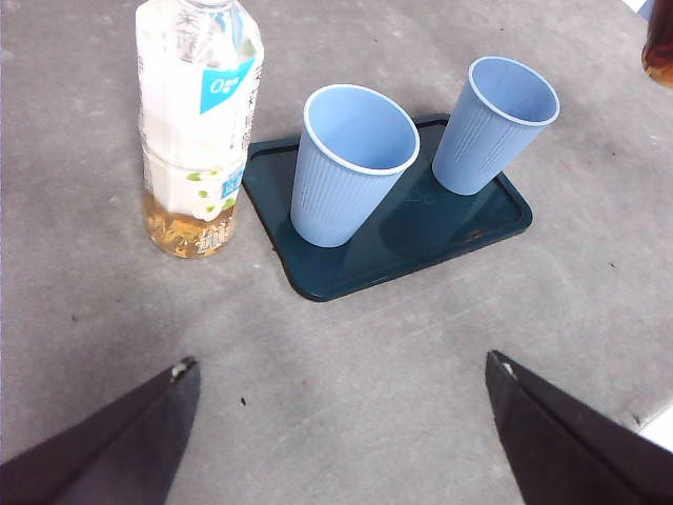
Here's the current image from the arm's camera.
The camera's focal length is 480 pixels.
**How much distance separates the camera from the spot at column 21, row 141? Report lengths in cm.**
37.2 centimeters

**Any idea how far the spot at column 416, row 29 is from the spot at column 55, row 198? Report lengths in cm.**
48.0 centimeters

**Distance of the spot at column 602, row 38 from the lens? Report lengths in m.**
0.766 meters

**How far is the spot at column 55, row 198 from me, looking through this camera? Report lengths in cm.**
35.4 centimeters

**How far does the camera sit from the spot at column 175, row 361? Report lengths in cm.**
31.6 centimeters

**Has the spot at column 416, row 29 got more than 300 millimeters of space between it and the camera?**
Yep

